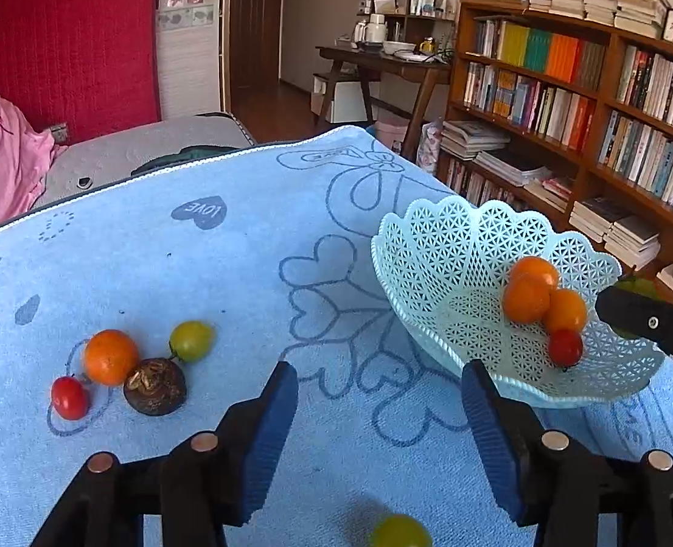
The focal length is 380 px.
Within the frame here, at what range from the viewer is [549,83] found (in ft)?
3.900

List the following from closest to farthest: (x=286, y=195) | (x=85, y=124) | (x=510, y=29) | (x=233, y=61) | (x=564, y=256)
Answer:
1. (x=564, y=256)
2. (x=286, y=195)
3. (x=510, y=29)
4. (x=85, y=124)
5. (x=233, y=61)

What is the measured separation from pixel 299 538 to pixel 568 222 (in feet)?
4.646

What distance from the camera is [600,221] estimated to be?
1082 mm

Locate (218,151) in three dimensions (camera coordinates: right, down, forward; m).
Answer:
(-0.337, -0.337, 0.978)

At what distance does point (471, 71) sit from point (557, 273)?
166.3 cm

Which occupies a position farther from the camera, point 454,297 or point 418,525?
point 454,297

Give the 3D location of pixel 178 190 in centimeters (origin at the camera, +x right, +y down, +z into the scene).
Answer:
(-20.1, -10.3, 43.6)

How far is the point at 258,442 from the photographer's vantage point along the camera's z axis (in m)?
0.081

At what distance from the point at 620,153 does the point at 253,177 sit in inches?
49.19

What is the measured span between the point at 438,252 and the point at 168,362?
220 mm

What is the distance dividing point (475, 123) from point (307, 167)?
4.900 feet

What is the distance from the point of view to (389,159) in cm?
51.0

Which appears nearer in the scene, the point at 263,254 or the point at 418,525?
the point at 418,525

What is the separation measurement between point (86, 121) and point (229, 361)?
2986 millimetres

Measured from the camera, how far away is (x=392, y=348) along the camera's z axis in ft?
0.811

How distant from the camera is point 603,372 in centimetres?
19.9

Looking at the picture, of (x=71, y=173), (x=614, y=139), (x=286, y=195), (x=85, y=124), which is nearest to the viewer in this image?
(x=286, y=195)

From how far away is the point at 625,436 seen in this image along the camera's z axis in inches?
6.91

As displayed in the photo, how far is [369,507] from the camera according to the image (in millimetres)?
166

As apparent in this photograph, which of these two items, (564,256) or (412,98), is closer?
(564,256)

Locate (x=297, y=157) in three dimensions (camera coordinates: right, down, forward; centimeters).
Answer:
(-5.6, -16.2, 50.8)

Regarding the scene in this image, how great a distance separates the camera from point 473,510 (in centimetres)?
15.9
